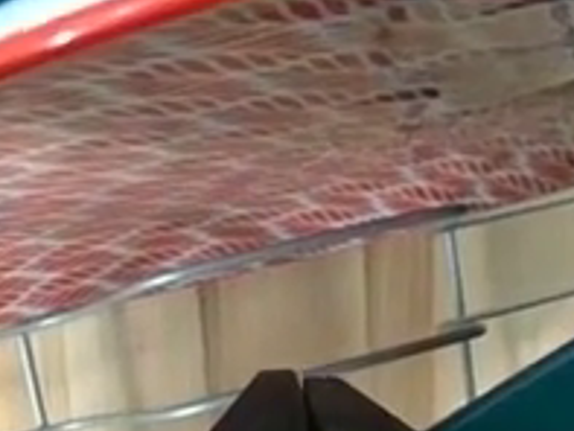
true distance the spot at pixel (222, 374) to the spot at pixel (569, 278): 11 cm
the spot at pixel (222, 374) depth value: 26 cm
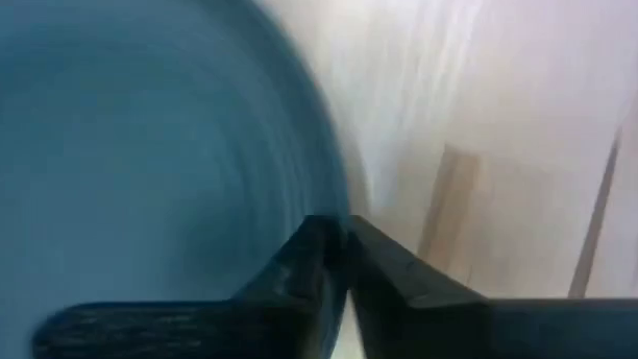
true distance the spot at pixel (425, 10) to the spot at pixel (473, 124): 4 cm
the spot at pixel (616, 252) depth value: 10 cm
